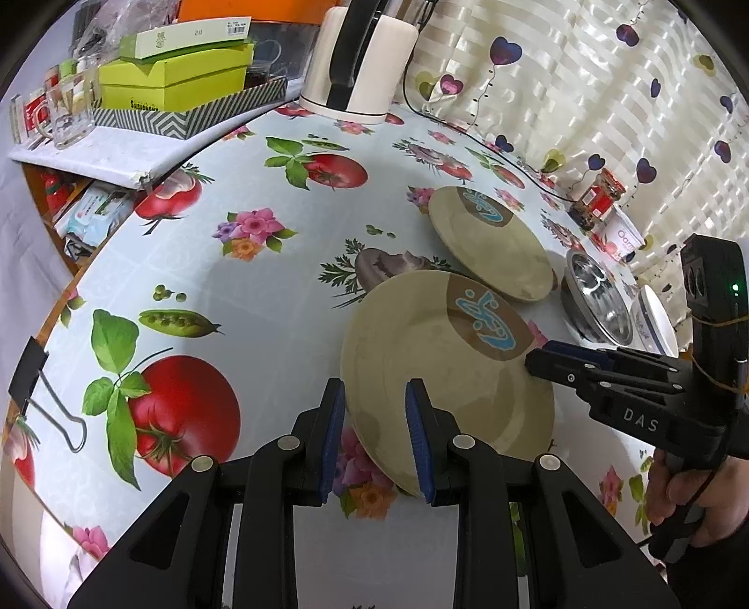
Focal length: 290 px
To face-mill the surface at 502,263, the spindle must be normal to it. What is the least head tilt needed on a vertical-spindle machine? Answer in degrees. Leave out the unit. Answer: 2
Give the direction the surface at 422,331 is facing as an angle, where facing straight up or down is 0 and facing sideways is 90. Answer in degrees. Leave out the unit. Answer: 14
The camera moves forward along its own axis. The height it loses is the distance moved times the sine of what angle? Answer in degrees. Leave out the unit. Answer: 52
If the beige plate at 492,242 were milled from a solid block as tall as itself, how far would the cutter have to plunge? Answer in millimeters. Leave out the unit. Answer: 12
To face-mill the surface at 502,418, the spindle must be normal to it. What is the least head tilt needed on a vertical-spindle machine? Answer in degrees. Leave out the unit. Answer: 9
